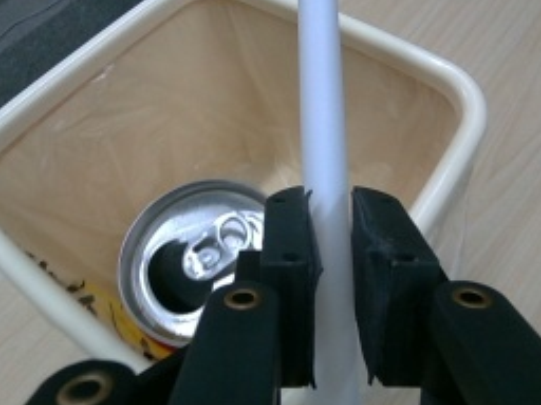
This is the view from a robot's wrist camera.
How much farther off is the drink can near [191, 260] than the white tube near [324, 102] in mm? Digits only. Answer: 24
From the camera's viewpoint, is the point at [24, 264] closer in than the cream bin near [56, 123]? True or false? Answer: True
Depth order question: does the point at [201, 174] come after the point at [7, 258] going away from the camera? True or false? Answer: True
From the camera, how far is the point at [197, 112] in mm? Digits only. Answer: 259
